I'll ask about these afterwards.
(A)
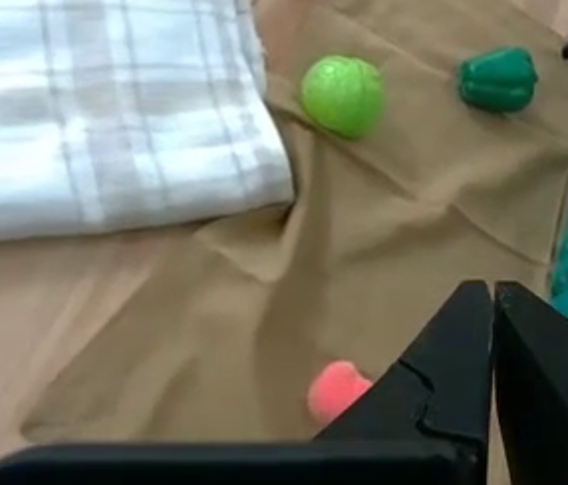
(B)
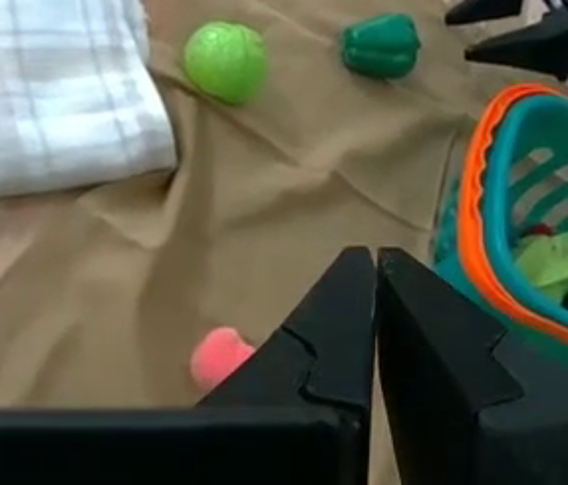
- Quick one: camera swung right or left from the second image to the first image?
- Left
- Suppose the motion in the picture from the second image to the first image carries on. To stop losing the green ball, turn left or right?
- Right
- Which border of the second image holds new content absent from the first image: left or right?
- Right
